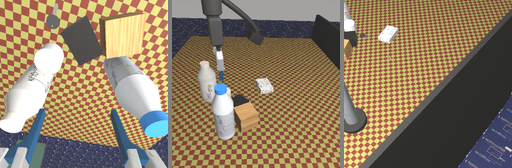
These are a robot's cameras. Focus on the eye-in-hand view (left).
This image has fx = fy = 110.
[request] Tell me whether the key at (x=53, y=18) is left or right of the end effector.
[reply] To line up with the key at (x=53, y=18), the gripper must shift left.
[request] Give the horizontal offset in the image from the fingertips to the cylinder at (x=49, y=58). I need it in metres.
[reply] In the left-right direction, the cylinder at (x=49, y=58) is displaced from the claw by 0.056 m left.
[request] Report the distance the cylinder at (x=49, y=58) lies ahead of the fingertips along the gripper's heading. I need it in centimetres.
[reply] Counting only the direction the gripper points, the cylinder at (x=49, y=58) is ahead of the jaw tips by 11.7 cm.
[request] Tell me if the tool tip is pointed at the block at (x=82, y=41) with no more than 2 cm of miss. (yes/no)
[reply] no
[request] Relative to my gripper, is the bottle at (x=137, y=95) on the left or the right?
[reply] To center on the bottle at (x=137, y=95), the arm must translate right.
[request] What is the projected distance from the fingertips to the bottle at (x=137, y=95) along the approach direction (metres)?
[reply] To be level with the bottle at (x=137, y=95), the gripper must still advance 0.022 m.
